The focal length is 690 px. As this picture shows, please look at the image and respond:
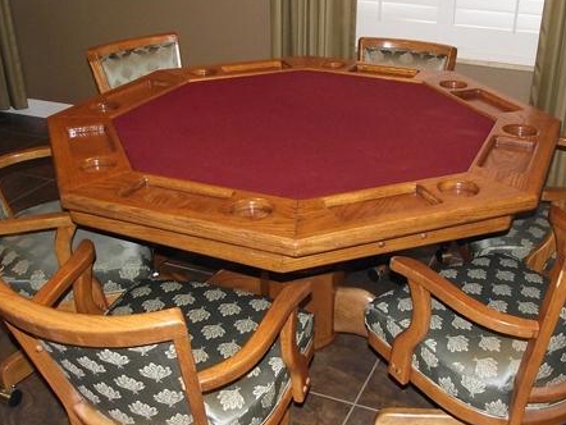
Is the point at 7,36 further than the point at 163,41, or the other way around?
the point at 7,36

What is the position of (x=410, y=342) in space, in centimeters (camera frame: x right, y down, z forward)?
(32, 33, 171)

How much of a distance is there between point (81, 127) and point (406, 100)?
42.6 inches

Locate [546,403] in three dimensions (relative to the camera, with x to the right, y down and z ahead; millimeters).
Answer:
(622, 452, 1587)

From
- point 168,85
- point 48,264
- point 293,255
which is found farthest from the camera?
point 168,85

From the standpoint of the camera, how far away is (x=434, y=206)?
1.67 meters

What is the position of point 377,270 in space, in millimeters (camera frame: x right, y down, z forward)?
(393, 244, 2867)

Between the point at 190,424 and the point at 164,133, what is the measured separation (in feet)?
3.26

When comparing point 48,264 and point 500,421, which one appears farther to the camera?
point 48,264

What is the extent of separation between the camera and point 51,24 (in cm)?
457

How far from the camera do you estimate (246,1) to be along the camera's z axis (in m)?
3.90

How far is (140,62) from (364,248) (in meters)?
1.81

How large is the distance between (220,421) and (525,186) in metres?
0.95

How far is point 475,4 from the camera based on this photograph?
3.46 meters

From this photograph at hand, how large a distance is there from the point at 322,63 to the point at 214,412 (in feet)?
5.74

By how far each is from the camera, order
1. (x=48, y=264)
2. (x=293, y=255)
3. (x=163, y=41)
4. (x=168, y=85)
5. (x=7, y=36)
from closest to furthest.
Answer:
(x=293, y=255) < (x=48, y=264) < (x=168, y=85) < (x=163, y=41) < (x=7, y=36)

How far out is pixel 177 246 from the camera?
1715 millimetres

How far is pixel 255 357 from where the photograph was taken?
55.8 inches

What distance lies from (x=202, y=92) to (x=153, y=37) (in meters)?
0.73

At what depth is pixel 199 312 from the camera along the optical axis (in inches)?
72.1

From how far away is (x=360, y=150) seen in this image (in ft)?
6.60

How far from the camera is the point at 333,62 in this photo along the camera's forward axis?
2883 millimetres
